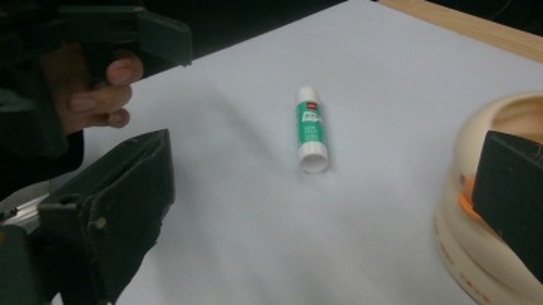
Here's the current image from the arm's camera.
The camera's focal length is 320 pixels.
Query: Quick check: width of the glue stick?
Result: 0.022 meters.
